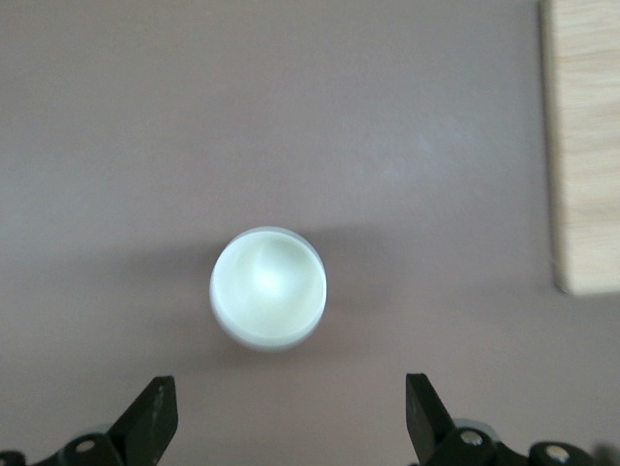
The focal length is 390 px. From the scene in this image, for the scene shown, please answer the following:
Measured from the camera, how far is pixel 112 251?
0.337m

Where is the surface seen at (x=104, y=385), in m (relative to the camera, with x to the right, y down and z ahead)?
(-0.183, 0.136, 0.346)

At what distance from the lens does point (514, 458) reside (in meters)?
0.100

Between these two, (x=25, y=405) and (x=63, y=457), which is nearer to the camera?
(x=63, y=457)

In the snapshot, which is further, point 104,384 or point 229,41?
point 104,384

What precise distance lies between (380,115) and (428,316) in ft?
0.561

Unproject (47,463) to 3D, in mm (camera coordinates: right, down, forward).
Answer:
(-70, 62, 104)

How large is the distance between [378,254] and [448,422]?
0.703 feet

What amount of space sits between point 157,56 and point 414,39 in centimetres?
20.9

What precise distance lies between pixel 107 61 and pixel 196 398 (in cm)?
29.6

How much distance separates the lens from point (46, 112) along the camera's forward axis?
33.1 cm

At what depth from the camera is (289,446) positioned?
1.119 ft

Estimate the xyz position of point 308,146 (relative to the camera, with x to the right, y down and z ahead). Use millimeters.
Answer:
(-1, -71, 321)

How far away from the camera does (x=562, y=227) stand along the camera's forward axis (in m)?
0.307

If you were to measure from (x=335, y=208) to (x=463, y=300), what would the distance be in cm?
13.2

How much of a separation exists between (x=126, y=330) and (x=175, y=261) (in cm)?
7.6

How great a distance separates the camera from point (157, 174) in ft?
1.081

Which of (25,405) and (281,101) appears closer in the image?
(281,101)

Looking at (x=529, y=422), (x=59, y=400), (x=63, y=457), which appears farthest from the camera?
(x=59, y=400)

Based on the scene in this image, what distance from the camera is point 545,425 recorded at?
32.7cm

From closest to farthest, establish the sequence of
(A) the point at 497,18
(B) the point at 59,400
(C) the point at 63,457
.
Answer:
(C) the point at 63,457 → (A) the point at 497,18 → (B) the point at 59,400

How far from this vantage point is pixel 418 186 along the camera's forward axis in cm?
31.8

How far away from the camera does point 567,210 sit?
0.303m
